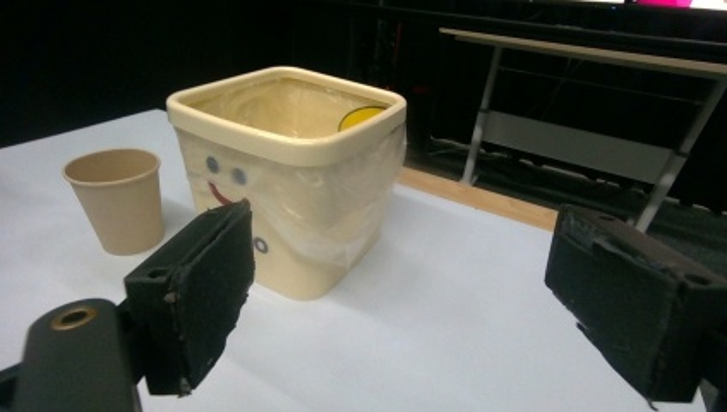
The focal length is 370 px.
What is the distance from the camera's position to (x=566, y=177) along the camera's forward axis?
6.849 feet

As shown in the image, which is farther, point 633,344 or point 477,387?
point 477,387

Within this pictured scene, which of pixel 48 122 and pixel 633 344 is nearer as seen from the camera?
pixel 633 344

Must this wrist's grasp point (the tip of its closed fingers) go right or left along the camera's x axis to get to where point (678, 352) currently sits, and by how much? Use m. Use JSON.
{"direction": "right", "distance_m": 0.045}

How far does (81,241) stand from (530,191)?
1926mm

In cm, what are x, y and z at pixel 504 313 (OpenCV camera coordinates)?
(12.5, 9.4, 32.6)

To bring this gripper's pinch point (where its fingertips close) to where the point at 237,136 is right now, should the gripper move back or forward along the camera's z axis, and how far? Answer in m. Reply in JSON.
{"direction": "forward", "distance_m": 0.140}

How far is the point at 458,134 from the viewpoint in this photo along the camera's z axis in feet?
6.73

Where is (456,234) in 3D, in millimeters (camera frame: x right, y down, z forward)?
(107, 33, 423)

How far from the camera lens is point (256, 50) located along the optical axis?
1.58 m

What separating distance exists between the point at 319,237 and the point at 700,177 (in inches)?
92.63

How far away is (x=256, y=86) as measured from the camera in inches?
14.46

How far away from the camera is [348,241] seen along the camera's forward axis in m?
0.29

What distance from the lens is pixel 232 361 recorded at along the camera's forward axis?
266 mm

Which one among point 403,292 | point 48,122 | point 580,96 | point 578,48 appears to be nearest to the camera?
point 403,292

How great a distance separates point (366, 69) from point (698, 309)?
2.11 m

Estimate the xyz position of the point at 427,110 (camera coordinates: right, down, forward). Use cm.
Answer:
(35.7, -52.1, 204.9)

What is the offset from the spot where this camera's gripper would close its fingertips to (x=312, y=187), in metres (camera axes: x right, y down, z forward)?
(-0.042, -0.018, 0.139)

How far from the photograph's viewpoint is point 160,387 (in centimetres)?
7.0

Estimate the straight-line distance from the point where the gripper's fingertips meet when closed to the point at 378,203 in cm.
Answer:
19.6

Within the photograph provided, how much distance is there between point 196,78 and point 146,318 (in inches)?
54.87

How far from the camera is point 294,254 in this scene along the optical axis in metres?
0.29

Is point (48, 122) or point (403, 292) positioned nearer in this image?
point (403, 292)

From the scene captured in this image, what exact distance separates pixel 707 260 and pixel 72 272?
84.15 inches

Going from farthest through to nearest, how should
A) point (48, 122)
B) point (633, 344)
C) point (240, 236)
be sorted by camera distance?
point (48, 122) → point (240, 236) → point (633, 344)

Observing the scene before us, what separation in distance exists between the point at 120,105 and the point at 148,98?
9.4 cm

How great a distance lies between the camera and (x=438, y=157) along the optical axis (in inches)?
84.92
